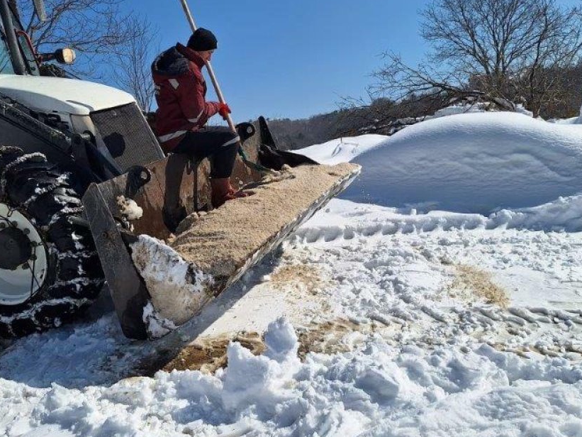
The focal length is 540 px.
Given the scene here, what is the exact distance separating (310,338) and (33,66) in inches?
148

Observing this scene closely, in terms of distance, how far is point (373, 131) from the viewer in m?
15.8

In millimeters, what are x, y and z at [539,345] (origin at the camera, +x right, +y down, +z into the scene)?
(1317, 676, 3039)

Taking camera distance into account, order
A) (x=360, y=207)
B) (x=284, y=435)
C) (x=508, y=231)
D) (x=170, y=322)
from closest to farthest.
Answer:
(x=284, y=435)
(x=170, y=322)
(x=508, y=231)
(x=360, y=207)

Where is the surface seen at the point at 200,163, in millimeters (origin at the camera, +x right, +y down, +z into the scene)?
(-696, -419, 4113)

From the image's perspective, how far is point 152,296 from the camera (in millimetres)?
2852

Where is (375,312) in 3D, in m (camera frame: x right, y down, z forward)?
(0.53, 0.59, 3.51)

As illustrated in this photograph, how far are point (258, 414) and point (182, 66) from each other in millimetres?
2586

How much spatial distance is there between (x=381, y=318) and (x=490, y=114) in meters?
5.21

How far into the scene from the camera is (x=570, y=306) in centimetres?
356

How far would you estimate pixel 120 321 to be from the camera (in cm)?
296

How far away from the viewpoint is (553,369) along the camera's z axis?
8.28 feet

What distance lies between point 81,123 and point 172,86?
71 centimetres

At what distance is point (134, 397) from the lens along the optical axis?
254cm

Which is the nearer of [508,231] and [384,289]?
[384,289]

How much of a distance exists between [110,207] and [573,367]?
2.42 m

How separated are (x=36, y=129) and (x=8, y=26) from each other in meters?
1.65

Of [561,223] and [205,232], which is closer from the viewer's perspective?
[205,232]

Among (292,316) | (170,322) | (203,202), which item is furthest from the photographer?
(203,202)

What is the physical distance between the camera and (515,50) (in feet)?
77.8

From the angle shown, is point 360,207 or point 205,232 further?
point 360,207

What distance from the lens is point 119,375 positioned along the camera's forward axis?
290cm

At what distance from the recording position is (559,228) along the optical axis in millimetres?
5474
